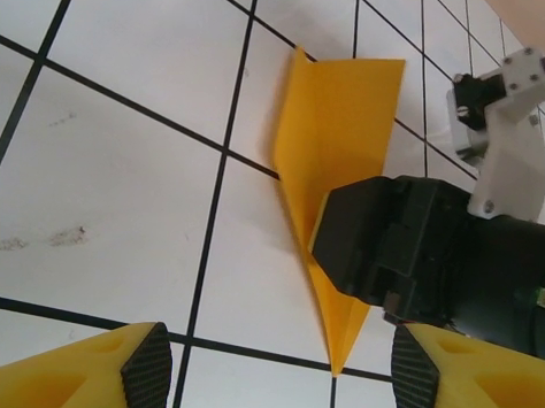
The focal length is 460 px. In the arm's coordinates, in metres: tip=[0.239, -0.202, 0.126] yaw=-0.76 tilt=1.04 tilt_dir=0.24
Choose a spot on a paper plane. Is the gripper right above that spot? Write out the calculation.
Paper plane: pixel (340, 118)
Going straight down, the gripper lands at: (72, 344)
Offset right in the picture ≈ 0.147 m
Offset up in the picture ≈ 0.143 m
Picture right, in the arm's axes = (cos(yaw), sin(yaw)) = (cos(-0.76), sin(-0.76)) = (0.725, -0.689)
Picture up, in the arm's axes = (-sin(yaw), cos(yaw)) = (0.689, 0.725)
Move = offset right · picture right + offset up · picture up = 0.147 · (0.725, -0.689) + 0.143 · (0.689, 0.725) = (0.205, 0.002) m
New position = tip + move = (0.239, -0.202) + (0.205, 0.002) = (0.444, -0.200) m
Length of the move = √(0.205² + 0.002²) = 0.205 m
Lined up (within 0.02 m)? 0.205 ≥ 0.02, so no
